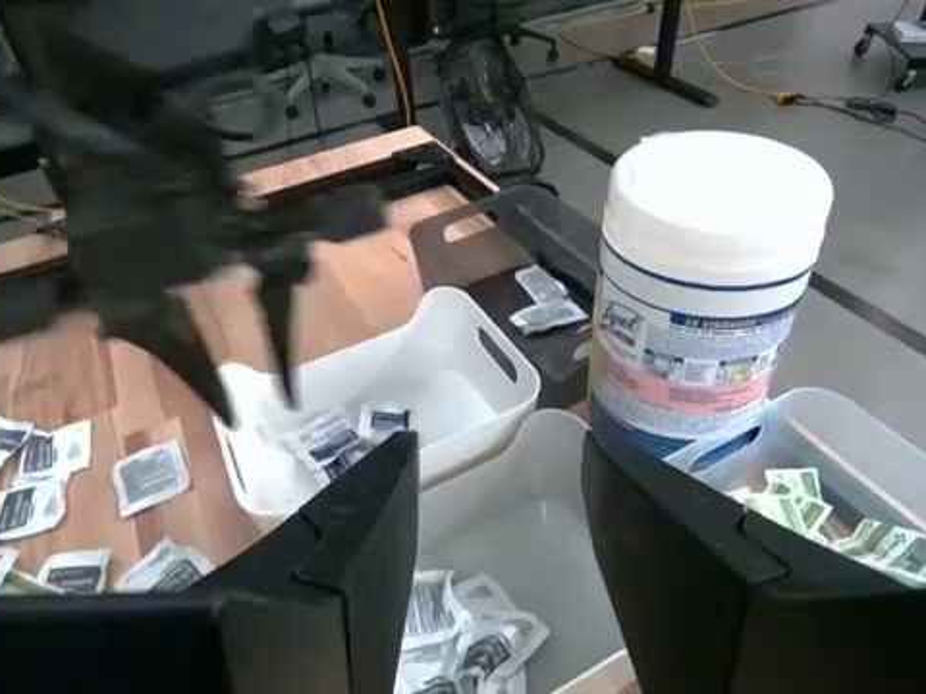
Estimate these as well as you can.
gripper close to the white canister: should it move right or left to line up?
right
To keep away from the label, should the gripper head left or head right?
left
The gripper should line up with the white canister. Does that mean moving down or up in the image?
up
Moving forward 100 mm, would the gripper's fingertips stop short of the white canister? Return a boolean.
true
